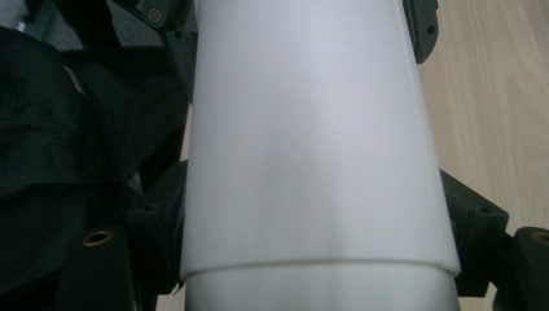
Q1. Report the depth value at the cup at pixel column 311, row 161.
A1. I'd say 5.9 cm.

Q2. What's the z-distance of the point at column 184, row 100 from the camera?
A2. Maybe 28.2 cm.

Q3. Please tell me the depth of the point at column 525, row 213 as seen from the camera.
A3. About 18.4 cm.

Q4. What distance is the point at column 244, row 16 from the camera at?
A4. About 7.2 cm.

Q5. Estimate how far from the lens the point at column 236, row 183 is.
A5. 6.2 cm or so.

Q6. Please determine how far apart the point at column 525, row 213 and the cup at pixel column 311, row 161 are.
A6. Roughly 20.4 cm in a straight line.

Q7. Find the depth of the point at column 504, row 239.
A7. The point at column 504, row 239 sits about 6.7 cm away.

